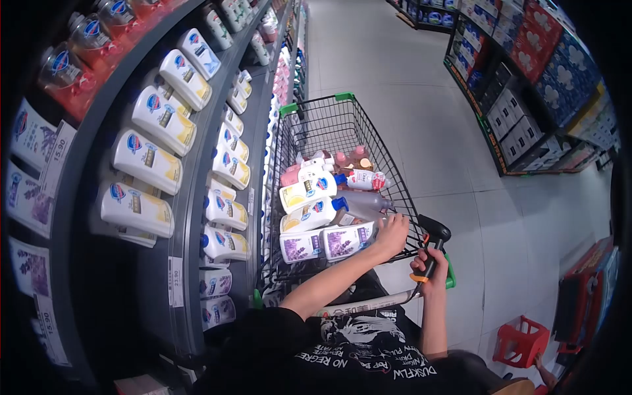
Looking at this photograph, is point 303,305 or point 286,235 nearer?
point 303,305

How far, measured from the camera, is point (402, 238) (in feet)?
1.471

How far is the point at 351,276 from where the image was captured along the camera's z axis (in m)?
0.404

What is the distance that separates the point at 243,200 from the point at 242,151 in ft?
0.637

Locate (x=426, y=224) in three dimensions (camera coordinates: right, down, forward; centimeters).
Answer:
(26.9, 6.1, 44.4)

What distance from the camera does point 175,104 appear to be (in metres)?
0.408

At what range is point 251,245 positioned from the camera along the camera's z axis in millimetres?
664

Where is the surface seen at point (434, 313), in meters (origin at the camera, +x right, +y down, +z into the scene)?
(0.259, 0.250, 0.340)

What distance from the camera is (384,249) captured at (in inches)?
17.16

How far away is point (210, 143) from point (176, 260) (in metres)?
0.299

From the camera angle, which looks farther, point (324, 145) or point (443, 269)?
point (324, 145)

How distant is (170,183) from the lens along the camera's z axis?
34.8cm

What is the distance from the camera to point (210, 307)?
19.20 inches

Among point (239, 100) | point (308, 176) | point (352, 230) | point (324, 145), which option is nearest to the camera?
point (352, 230)

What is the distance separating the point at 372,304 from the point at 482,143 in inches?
71.95

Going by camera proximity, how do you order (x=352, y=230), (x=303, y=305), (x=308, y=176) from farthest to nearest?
(x=308, y=176)
(x=352, y=230)
(x=303, y=305)

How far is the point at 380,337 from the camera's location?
294mm

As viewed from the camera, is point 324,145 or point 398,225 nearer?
point 398,225

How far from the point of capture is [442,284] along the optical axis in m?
0.356

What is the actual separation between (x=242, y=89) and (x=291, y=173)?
50.0 cm

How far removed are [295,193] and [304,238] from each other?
0.562 ft

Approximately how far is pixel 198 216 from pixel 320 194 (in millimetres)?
400

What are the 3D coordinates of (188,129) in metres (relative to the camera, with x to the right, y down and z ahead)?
(-0.315, -0.174, 0.401)
